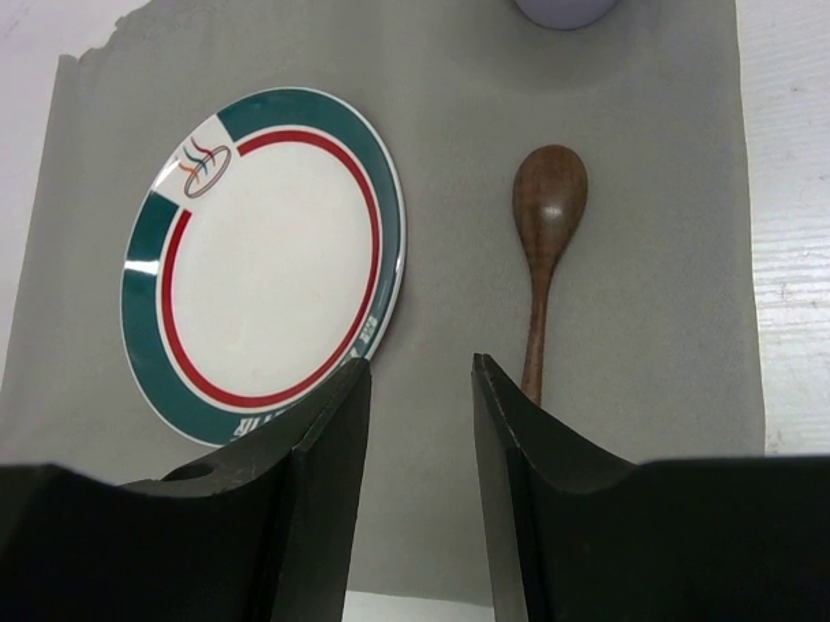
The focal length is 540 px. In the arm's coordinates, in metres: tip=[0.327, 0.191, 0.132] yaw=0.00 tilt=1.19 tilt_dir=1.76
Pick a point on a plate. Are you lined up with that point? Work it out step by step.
Plate: pixel (261, 259)
Spot straight below the gripper: (523, 396)
Error right in the picture ≈ -0.149 m
Error up in the picture ≈ 0.084 m
Picture right, in the arm's axes = (cos(yaw), sin(yaw)) = (cos(0.00), sin(0.00)) = (1.000, 0.000)
Picture up, in the arm's axes = (-sin(yaw), cos(yaw)) = (0.000, 1.000)
Move = error right × picture right + error up × picture up = -0.149 × (1.000, 0.000) + 0.084 × (0.000, 1.000) = (-0.149, 0.084) m
New position = tip + move = (0.327, 0.191) + (-0.149, 0.084) = (0.178, 0.275) m
Length of the move = √((-0.149)² + 0.084²) = 0.171 m
Lined up (within 0.02 m)? 0.171 ≥ 0.02, so no
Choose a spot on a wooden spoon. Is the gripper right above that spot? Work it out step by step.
Wooden spoon: pixel (545, 247)
Spot straight below the gripper: (523, 396)
Error right in the picture ≈ 0.017 m
Error up in the picture ≈ 0.062 m
Picture right, in the arm's axes = (cos(yaw), sin(yaw)) = (cos(0.00), sin(0.00)) = (1.000, 0.000)
Picture up, in the arm's axes = (-sin(yaw), cos(yaw)) = (0.000, 1.000)
Move = error right × picture right + error up × picture up = 0.017 × (1.000, 0.000) + 0.062 × (0.000, 1.000) = (0.017, 0.062) m
New position = tip + move = (0.327, 0.191) + (0.017, 0.062) = (0.344, 0.253) m
Length of the move = √(0.017² + 0.062²) = 0.064 m
Lined up (within 0.02 m)? 0.064 ≥ 0.02, so no
